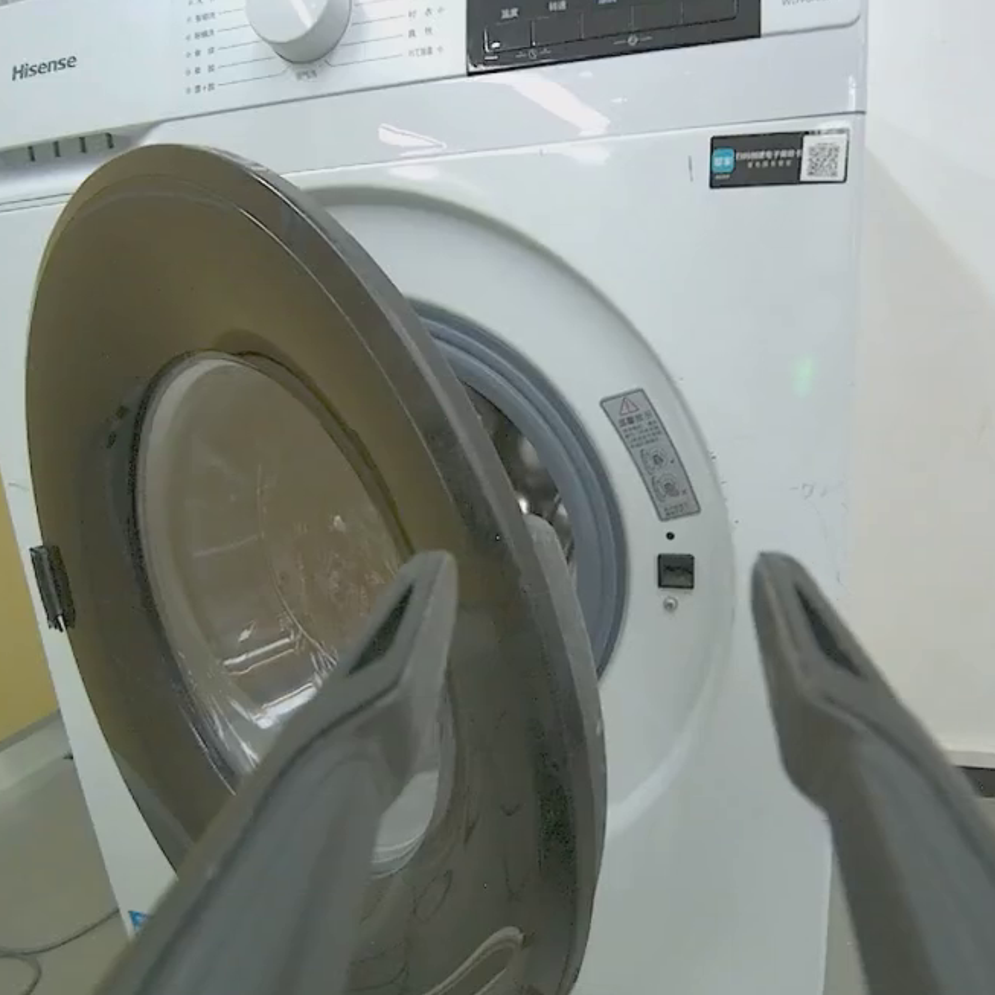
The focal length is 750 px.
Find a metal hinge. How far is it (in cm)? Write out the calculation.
Pixel: (47, 564)
Edges: (43, 545), (64, 629)
Size in the image = sqrt((64 - 43)**2 + (629 - 545)**2) = 87 px
Physical size ~ 6.2 cm
Distance = focal length * physical size / size in the image = 750 * 6.2 / 87 = 53.4 cm
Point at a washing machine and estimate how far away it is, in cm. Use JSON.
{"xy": [406, 244], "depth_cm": 44.4}
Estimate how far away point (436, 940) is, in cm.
31.7
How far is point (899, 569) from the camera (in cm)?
90.3
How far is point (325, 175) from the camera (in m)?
0.44
